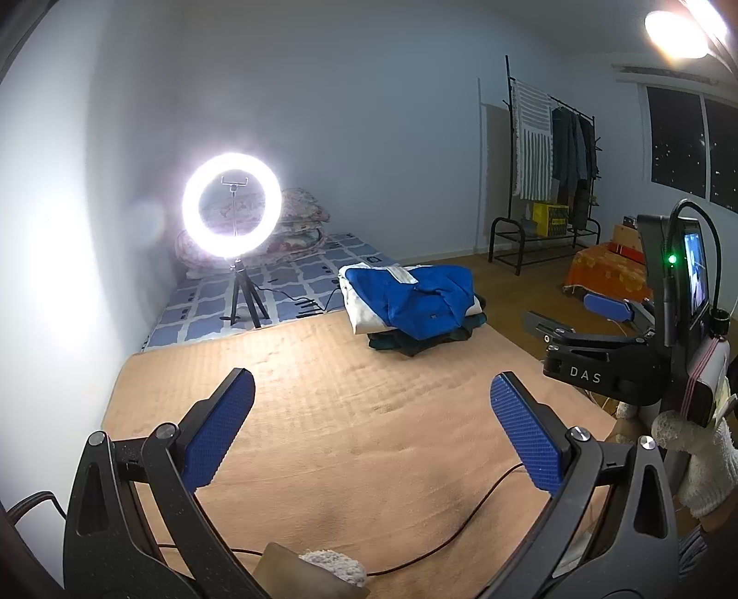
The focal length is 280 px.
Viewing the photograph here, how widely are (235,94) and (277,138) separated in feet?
1.336

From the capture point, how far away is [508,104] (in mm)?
1541

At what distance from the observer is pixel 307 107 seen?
1441 mm

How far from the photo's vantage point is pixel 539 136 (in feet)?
5.422

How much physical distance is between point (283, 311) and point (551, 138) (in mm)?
2306

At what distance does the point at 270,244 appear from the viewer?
1.232m

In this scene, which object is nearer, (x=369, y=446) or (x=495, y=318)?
(x=369, y=446)

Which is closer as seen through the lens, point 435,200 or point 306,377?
point 306,377

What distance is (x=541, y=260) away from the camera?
2045mm

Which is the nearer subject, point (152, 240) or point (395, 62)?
point (152, 240)

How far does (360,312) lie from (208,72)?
1704 millimetres

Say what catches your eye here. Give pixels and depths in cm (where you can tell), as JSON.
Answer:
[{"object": "blue checked mat", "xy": [276, 286], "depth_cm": 103.2}, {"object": "tan blanket", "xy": [332, 414], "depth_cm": 45.6}, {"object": "tripod", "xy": [232, 216]}]

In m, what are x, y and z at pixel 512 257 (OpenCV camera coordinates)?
(1.170, -0.266, 2.133)

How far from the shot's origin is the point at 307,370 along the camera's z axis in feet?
1.878

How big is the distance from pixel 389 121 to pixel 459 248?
116.0cm

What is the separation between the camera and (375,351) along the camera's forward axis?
2.067 feet

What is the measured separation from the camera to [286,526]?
254 mm

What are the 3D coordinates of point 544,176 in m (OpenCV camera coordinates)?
(1.370, -0.892, 1.805)
